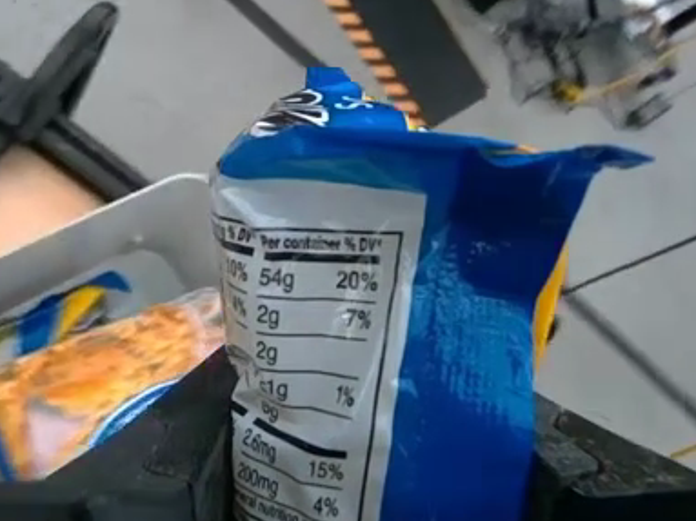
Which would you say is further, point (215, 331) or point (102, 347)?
point (215, 331)

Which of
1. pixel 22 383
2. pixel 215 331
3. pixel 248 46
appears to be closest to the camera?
pixel 22 383

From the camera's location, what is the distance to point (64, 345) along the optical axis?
0.750 feet

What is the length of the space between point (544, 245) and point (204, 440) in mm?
44

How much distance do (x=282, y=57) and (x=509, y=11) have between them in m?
1.174

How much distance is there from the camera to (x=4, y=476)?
193 millimetres

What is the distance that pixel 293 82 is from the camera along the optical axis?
1.545 metres

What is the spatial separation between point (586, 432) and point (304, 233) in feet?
0.133

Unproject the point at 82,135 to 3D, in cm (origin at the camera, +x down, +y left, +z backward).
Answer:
(-6.5, 13.7, -29.1)

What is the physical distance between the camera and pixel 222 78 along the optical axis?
1.410 meters

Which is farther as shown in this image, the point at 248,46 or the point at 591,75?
the point at 591,75

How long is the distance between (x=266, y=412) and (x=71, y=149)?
0.873 ft

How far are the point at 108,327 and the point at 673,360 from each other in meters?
2.486

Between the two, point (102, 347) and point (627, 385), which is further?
point (627, 385)

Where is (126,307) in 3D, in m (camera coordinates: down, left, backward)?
(0.021, 0.101, -0.258)

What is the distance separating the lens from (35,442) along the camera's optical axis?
0.199 metres

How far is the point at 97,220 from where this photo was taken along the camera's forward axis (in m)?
0.229

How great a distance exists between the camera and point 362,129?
0.220ft

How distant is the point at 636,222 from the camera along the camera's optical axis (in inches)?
98.35

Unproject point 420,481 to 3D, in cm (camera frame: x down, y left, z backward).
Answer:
(2.5, -0.8, -6.7)

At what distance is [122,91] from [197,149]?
201 mm

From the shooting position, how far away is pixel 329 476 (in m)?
0.068

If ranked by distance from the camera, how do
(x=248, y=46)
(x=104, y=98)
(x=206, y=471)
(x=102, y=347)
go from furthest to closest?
(x=248, y=46) → (x=104, y=98) → (x=102, y=347) → (x=206, y=471)
